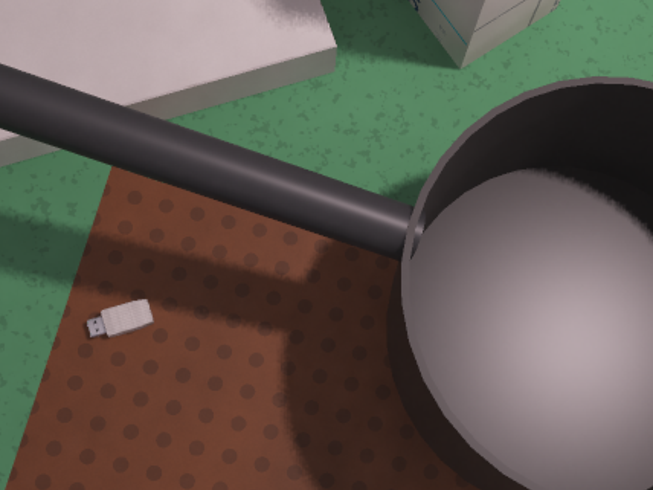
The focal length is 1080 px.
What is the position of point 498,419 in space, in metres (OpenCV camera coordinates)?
(0.076, 0.078, 0.473)

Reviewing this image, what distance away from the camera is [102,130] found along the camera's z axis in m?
0.39

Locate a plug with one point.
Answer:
[121, 319]

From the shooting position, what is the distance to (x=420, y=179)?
0.51 metres

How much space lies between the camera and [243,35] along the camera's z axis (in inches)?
19.31

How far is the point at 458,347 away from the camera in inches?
18.94

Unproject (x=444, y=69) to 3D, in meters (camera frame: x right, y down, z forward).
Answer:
(0.057, -0.085, 0.521)

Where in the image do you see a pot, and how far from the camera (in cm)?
(545, 280), 49.0 cm

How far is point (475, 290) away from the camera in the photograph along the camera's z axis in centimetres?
48.8

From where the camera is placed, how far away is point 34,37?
48.7cm

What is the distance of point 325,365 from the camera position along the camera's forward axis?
0.48 meters

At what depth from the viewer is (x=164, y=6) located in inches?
19.40
